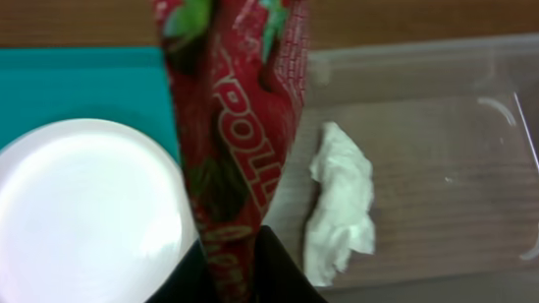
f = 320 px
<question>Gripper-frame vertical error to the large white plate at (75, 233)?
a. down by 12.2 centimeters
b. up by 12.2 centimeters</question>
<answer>a</answer>
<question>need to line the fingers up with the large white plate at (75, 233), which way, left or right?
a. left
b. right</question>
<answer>a</answer>
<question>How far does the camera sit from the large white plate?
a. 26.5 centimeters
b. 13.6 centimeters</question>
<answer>a</answer>
